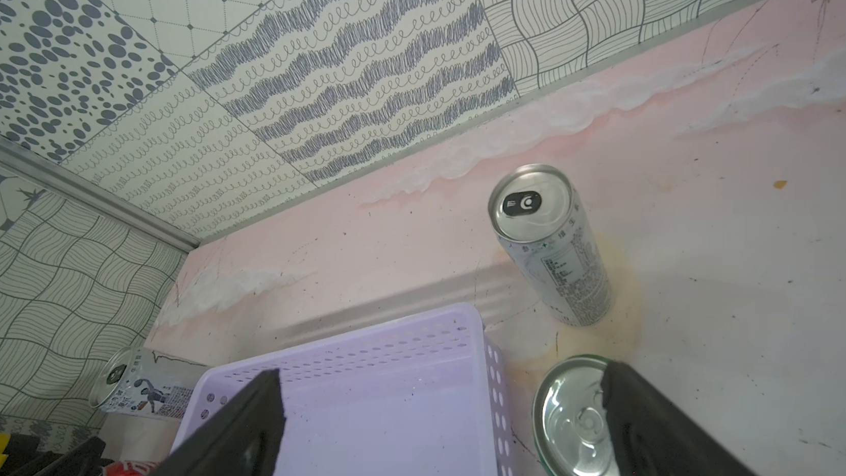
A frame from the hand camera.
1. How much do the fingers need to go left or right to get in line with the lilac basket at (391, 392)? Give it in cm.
5.1 left
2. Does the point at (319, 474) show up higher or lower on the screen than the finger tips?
Lower
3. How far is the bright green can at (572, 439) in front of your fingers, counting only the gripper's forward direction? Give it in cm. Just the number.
3.5
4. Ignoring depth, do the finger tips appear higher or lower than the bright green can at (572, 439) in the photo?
Higher
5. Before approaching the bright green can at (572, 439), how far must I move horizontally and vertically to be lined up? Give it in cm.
6.3 right / 8.6 down
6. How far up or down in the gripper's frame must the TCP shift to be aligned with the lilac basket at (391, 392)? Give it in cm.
23.8 down
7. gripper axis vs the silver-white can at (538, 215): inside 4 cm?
Nope
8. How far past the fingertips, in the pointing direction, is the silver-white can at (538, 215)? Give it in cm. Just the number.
11.5
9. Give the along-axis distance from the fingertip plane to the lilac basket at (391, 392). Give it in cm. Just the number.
16.1
